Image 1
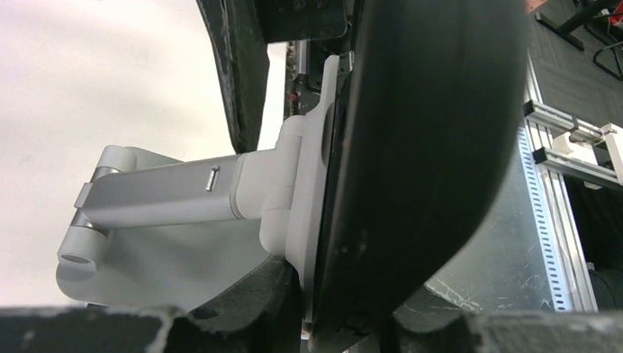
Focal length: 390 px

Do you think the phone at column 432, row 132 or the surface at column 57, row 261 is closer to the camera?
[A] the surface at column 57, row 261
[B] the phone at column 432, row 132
[B]
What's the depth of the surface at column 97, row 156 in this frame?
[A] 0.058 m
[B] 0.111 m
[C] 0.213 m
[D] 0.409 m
[D]
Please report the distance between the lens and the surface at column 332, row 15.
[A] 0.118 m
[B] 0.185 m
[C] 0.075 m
[B]
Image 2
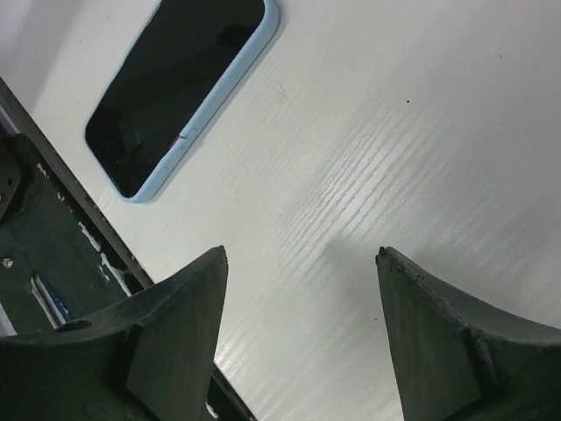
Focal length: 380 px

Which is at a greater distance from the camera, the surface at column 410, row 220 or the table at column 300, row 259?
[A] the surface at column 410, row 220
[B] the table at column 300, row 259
[B]
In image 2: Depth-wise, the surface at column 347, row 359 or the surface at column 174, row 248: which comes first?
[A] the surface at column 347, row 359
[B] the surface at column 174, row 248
[A]
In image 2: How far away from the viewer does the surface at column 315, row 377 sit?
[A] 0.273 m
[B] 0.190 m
[B]
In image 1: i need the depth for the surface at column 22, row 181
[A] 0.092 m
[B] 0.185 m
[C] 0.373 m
[C]
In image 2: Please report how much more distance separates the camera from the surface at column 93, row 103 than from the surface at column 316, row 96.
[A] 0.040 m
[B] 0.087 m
[B]
